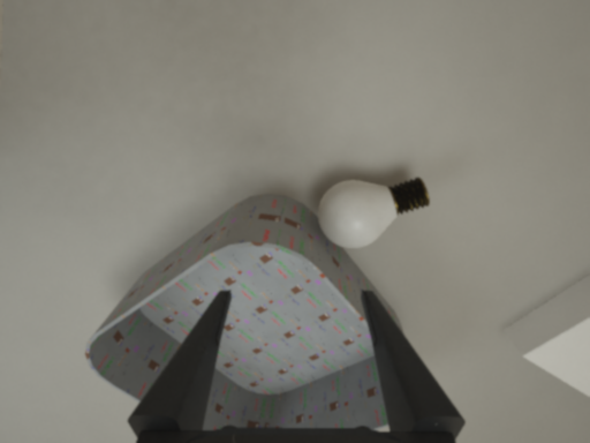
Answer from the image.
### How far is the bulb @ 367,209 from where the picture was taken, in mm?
212 millimetres.

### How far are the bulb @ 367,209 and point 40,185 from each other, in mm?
305 millimetres.

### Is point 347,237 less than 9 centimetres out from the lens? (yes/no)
No.

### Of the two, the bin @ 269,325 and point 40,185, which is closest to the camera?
Point 40,185.

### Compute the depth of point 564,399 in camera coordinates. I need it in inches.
15.7 inches.

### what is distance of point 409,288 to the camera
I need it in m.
0.314 metres.

